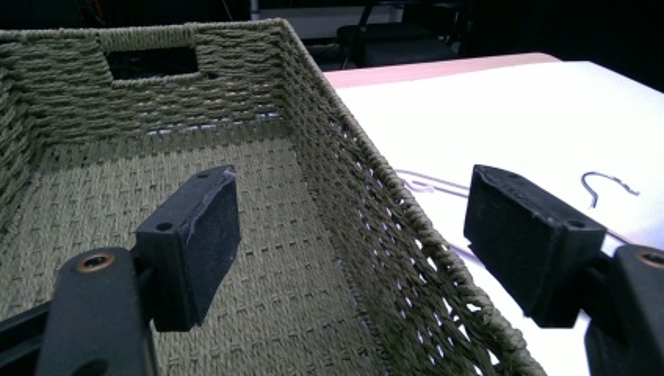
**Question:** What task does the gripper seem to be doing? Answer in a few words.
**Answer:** Gripping the side of a basket

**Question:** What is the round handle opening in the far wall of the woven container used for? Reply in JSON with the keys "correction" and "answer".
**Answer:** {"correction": "The handle opening is rectangular, not round.", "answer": "It looks like a place to grip the container when carrying it."}

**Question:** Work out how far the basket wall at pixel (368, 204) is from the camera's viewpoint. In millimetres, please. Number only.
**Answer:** 200

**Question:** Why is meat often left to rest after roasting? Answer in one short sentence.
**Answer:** Resting helps the meat keep more of its juices when it is cut.

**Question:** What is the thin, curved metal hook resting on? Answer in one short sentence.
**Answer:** The metal hook is resting on a white surface.

